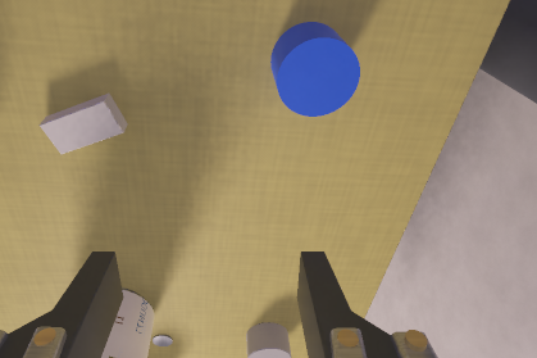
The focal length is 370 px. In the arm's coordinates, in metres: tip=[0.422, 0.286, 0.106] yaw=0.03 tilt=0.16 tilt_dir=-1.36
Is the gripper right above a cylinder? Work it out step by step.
Cylinder: pixel (314, 70)
Spot straight below the gripper: (216, 104)
Offset right in the picture ≈ 0.050 m
Offset up in the picture ≈ 0.032 m
Picture right, in the arm's axes = (cos(yaw), sin(yaw)) = (cos(0.03), sin(0.03)) = (1.000, 0.030)
Picture up, in the arm's axes = (-sin(yaw), cos(yaw)) = (-0.030, 1.000)
Move = offset right × picture right + offset up × picture up = 0.050 × (1.000, 0.030) + 0.032 × (-0.030, 1.000) = (0.049, 0.034) m
Target = tip + move = (0.422, 0.286) + (0.049, 0.034) = (0.471, 0.320) m
Distance to move = √(0.049² + 0.034²) = 0.060 m
Lined up (within 0.02 m)? 0.060 ≥ 0.02, so no
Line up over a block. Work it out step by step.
Block: pixel (84, 124)
Spot straight below the gripper: (216, 104)
Offset right in the picture ≈ -0.077 m
Offset up in the picture ≈ -0.005 m
Picture right, in the arm's axes = (cos(yaw), sin(yaw)) = (cos(0.03), sin(0.03)) = (1.000, 0.030)
Picture up, in the arm's axes = (-sin(yaw), cos(yaw)) = (-0.030, 1.000)
Move = offset right × picture right + offset up × picture up = -0.077 × (1.000, 0.030) + (-0.005) × (-0.030, 1.000) = (-0.077, -0.007) m
Target = tip + move = (0.422, 0.286) + (-0.077, -0.007) = (0.345, 0.279) m
Distance to move = √((-0.077)² + (-0.007)²) = 0.077 m
Lined up before the move (within 0.02 m)? 0.077 ≥ 0.02, so no
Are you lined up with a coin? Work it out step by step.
Coin: pixel (162, 340)
Spot straight below the gripper: (216, 104)
Offset right in the picture ≈ -0.064 m
Offset up in the picture ≈ -0.252 m
Picture right, in the arm's axes = (cos(yaw), sin(yaw)) = (cos(0.03), sin(0.03)) = (1.000, 0.030)
Picture up, in the arm's axes = (-sin(yaw), cos(yaw)) = (-0.030, 1.000)
Move = offset right × picture right + offset up × picture up = -0.064 × (1.000, 0.030) + (-0.252) × (-0.030, 1.000) = (-0.056, -0.254) m
Target = tip + move = (0.422, 0.286) + (-0.056, -0.254) = (0.366, 0.032) m
Distance to move = √((-0.056)² + (-0.254)²) = 0.260 m
Lined up (within 0.02 m)? 0.260 ≥ 0.02, so no
